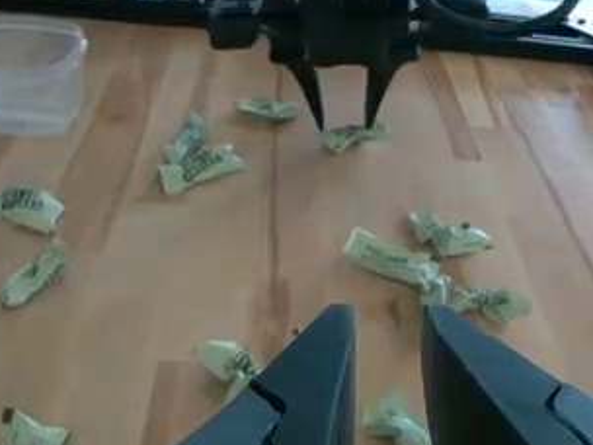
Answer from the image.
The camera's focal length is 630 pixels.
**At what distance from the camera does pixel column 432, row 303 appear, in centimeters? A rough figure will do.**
36 cm

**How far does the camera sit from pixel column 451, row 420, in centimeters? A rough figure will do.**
9 cm

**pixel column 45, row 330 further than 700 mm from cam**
no

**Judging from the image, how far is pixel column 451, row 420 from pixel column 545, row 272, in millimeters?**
340 mm

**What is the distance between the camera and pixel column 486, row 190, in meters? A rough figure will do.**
0.47 m

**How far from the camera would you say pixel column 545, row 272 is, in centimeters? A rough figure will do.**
40 cm

